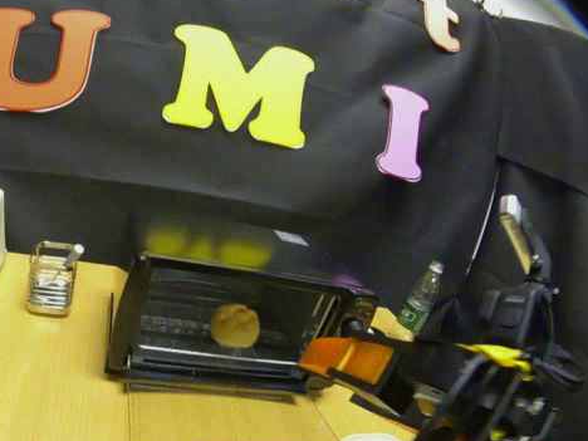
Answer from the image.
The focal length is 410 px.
Give me the depth of pixel (250, 364). Give it in centimetres.
48 cm
Do you think pixel (62, 143) or pixel (284, 212) is closer to the camera?
pixel (62, 143)
Depth difference? pixel (302, 211) vs. pixel (77, 132). Give it in centimetres.
25 cm
From pixel (62, 143), how far is pixel (77, 132)? Give it in centimetres.
4 cm
